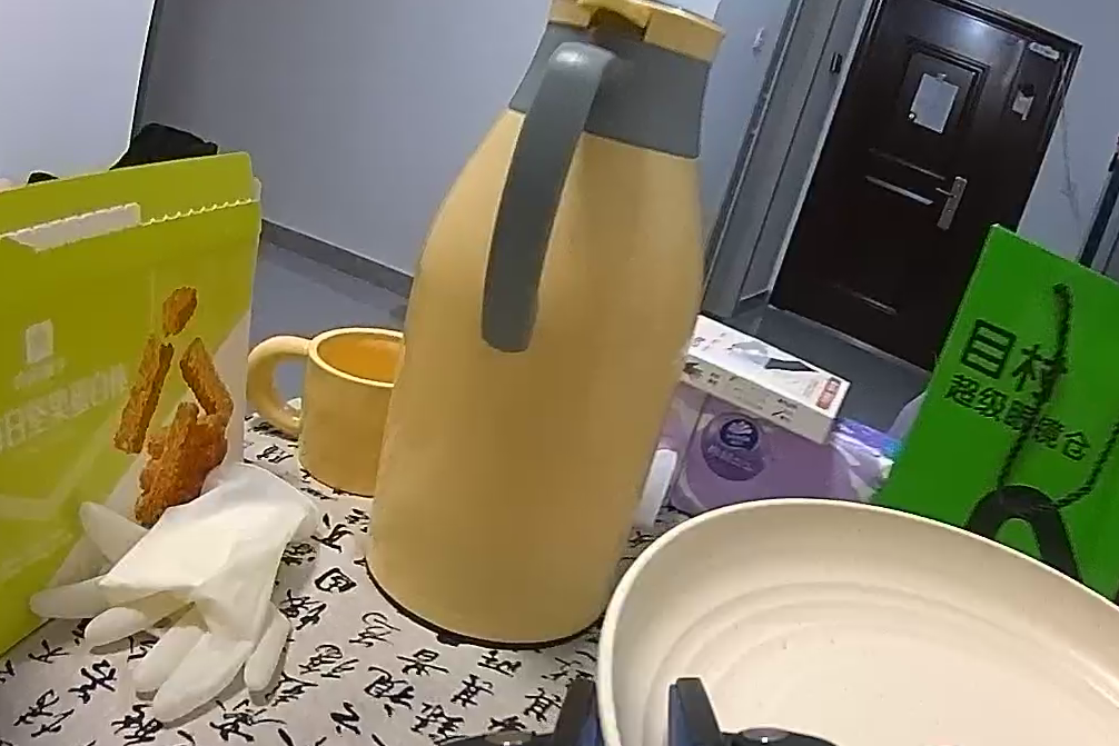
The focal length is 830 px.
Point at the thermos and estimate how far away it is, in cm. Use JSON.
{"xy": [543, 337], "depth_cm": 34.8}
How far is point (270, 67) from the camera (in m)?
3.06
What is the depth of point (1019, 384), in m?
0.47
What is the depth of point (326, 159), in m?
3.10
